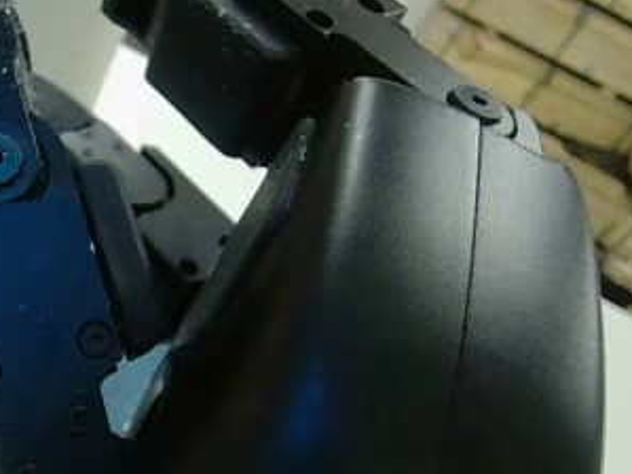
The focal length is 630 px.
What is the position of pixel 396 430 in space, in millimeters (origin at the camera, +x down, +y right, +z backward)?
(15, 6, -54)

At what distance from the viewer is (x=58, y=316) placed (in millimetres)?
65

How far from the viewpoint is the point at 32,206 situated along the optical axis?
0.216ft

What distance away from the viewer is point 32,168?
2.61 inches

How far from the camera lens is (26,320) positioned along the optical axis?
2.52 inches

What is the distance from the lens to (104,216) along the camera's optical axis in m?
0.071

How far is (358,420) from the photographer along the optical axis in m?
0.053

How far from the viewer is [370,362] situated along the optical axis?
2.19 inches

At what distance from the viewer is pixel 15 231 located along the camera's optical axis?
6.5 cm

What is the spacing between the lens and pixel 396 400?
0.055 m
